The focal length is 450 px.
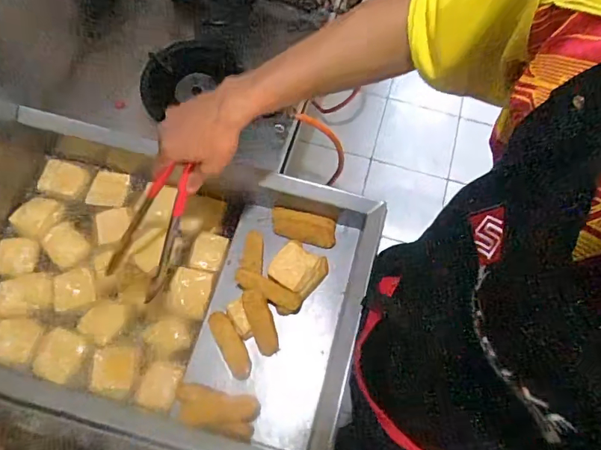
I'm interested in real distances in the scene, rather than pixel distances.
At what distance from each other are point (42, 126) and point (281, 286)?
460 millimetres

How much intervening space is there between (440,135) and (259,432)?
4.321 ft

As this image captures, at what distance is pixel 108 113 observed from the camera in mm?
1089

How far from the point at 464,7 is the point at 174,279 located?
1.825 feet

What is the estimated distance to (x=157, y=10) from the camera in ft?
3.79

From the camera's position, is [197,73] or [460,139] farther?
[460,139]

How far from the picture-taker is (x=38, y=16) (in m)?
1.07

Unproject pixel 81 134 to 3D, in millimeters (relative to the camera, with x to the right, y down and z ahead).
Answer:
(-348, -144, 721)

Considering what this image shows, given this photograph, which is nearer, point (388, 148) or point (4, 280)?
point (4, 280)

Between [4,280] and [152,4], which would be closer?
[4,280]

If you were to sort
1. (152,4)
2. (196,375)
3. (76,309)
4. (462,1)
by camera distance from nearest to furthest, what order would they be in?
(462,1) < (196,375) < (76,309) < (152,4)

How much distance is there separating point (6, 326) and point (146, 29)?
844 mm

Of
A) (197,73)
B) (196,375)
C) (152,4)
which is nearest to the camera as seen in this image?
(196,375)

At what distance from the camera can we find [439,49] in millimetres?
416

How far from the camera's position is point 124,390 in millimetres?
657

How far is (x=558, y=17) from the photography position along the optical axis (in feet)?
0.93

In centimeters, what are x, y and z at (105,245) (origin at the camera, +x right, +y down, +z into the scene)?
(-32.3, 3.3, 74.7)

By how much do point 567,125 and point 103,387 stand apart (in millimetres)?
660

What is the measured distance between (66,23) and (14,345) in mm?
811

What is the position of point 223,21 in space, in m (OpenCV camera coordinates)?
(-0.204, -0.538, 1.192)

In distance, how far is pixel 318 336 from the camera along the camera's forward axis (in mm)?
686

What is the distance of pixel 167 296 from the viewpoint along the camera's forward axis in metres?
0.72

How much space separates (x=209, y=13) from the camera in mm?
1192
